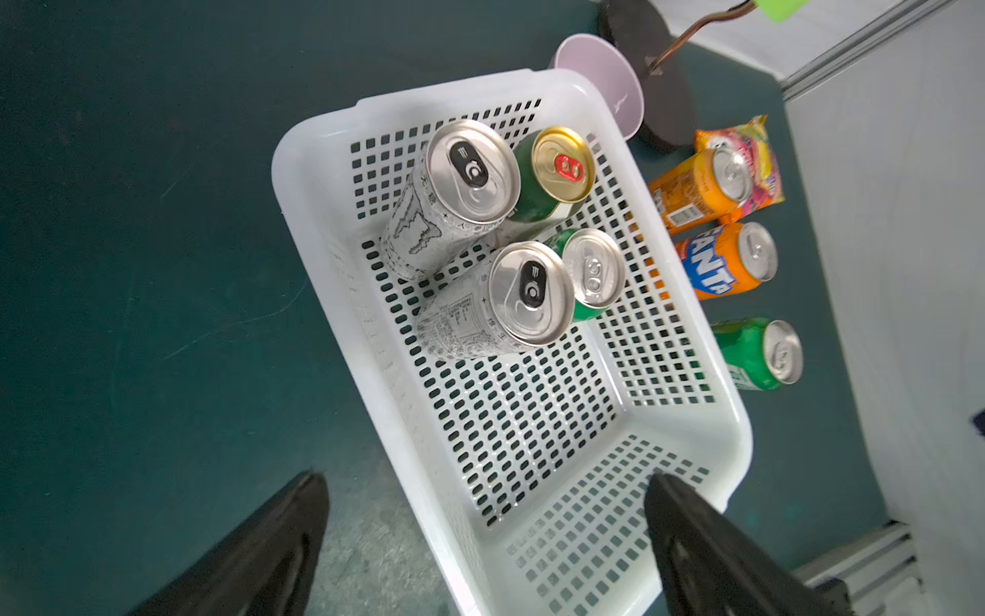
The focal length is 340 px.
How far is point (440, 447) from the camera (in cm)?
28.6
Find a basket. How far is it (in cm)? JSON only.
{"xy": [528, 443], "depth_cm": 31.8}
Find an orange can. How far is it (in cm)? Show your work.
Position in the image: (703, 189)
Edges: (688, 159), (717, 217)
Apparent size = sqrt((717 - 688)^2 + (217 - 159)^2) = 65 px
Actual size: about 5.9 cm
Distance from the camera = focal length * actual size / apparent size = 340 * 5.9 / 65 = 30.9 cm
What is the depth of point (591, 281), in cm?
23.1
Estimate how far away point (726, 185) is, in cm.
31.6
